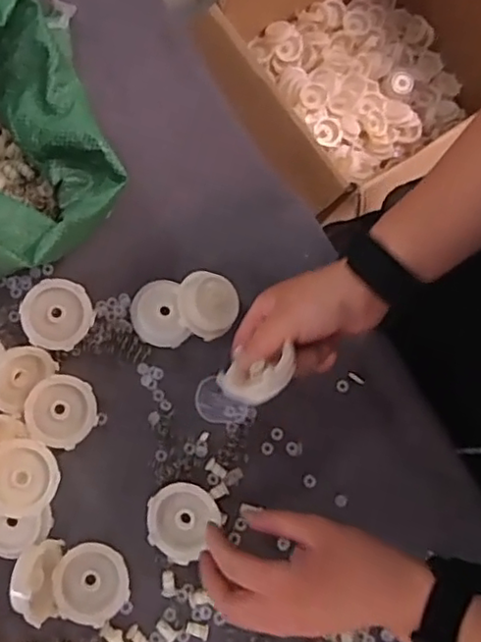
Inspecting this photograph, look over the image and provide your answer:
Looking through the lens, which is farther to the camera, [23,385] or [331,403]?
[331,403]

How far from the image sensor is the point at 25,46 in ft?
1.436

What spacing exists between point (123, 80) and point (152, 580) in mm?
414

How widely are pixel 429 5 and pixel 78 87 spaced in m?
1.086

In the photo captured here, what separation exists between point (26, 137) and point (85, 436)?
0.233 meters

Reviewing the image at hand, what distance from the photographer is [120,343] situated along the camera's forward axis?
49.8 centimetres

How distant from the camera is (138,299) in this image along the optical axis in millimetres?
503

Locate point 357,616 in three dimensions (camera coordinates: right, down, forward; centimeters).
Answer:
(6.9, 18.3, 42.3)

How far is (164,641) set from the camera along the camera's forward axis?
478mm

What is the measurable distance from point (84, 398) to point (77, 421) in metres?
0.019

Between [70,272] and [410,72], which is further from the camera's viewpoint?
[410,72]

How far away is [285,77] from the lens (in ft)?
3.926

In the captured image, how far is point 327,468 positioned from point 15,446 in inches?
9.86

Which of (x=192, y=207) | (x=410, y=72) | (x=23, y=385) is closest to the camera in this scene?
(x=23, y=385)

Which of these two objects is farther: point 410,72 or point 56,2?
point 410,72

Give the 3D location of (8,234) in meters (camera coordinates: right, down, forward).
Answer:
(-0.159, -0.060, 0.399)

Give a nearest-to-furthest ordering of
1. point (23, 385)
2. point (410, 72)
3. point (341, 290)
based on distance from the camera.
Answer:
point (341, 290), point (23, 385), point (410, 72)

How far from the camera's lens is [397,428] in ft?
1.806

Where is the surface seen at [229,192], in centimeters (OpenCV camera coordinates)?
(-1.2, -11.2, 52.9)

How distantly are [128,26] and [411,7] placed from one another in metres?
0.988

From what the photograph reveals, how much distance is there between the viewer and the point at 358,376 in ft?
1.773

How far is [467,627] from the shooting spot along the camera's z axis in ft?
1.307

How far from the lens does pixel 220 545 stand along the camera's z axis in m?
0.427
